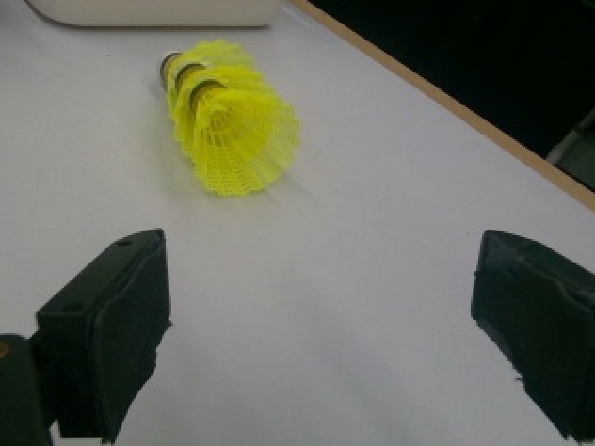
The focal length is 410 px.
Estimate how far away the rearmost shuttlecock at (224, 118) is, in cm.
24.2
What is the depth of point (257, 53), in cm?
39.5
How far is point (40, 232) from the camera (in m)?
0.19
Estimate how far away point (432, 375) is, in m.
0.20
